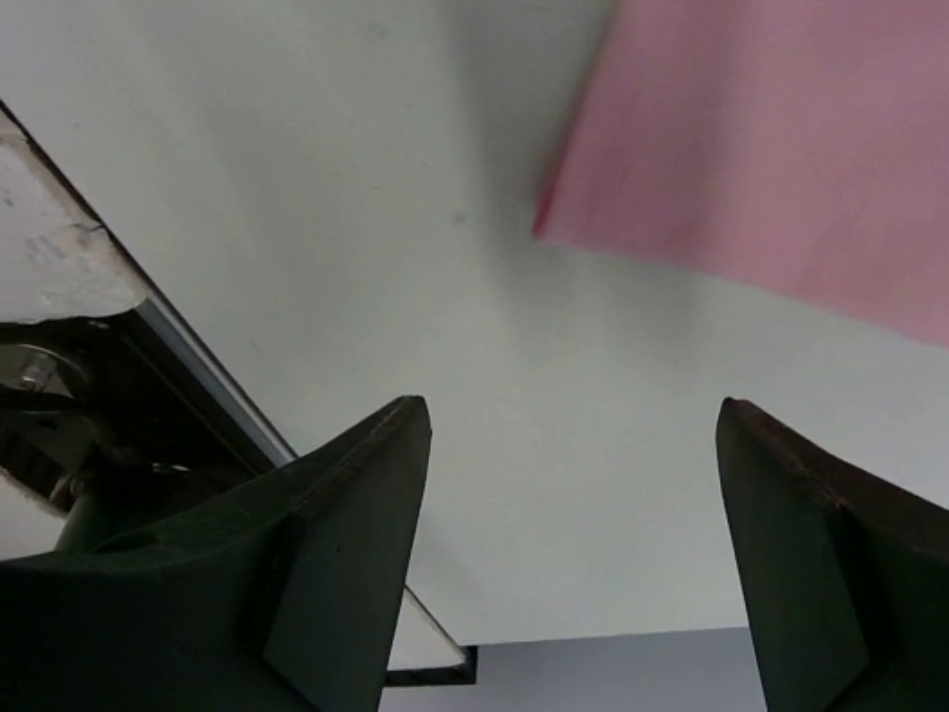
How far back from the lens is the pink cloth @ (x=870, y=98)? Give it in mm. No need to be exact. Answer in a sentence. Relative to the camera, the pink cloth sits at a depth of 161 mm.
Does the pink cloth lie on the left-hand or right-hand side of the gripper? Answer in a sentence. The side of the gripper that the pink cloth is on is the right.
